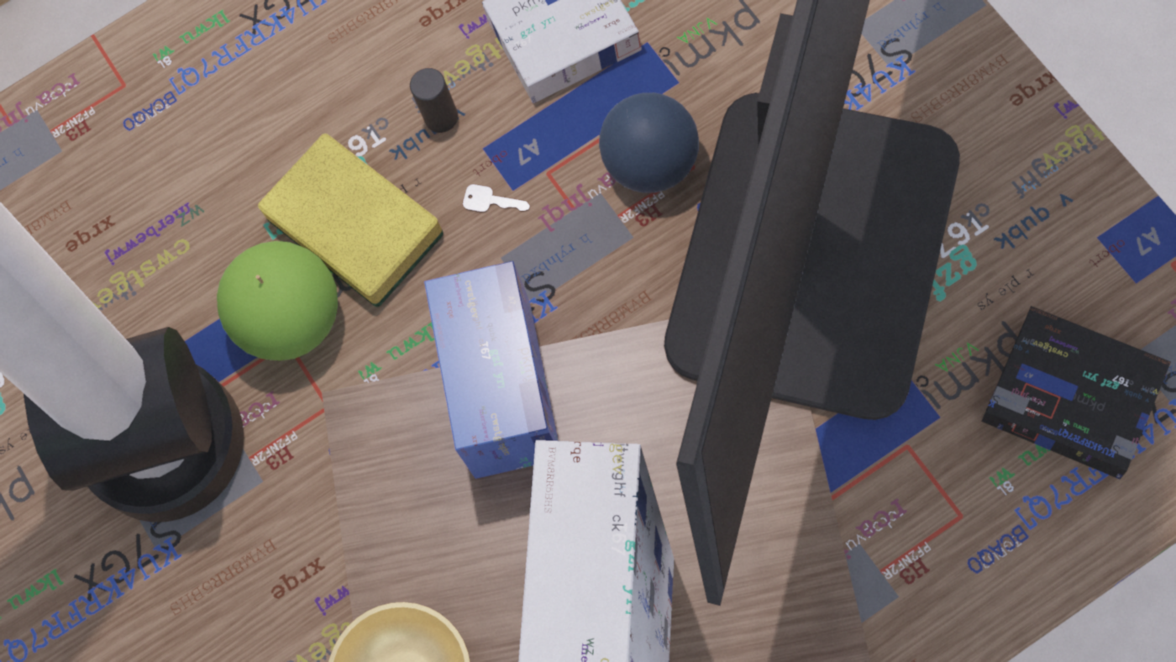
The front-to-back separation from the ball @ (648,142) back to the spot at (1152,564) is two feet.
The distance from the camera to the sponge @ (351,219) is four feet.
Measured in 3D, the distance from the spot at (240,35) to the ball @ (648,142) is one foot.
